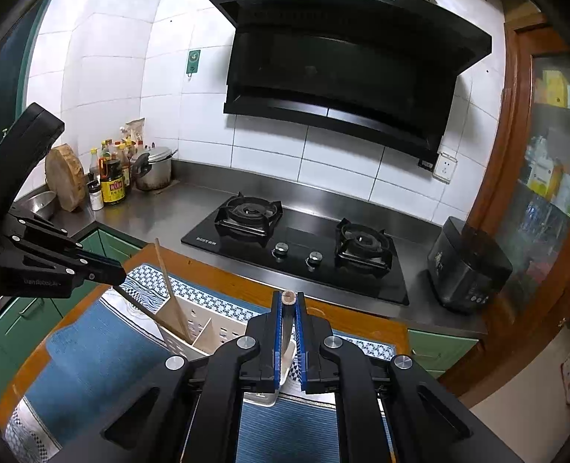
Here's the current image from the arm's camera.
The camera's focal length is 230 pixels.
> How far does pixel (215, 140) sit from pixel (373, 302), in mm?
951 mm.
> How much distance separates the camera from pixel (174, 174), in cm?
109.7 cm.
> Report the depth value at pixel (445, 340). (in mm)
539 mm.
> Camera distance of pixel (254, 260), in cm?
66.8 cm.
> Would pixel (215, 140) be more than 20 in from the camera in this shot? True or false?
True.
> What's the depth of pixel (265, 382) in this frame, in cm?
6.4 cm.
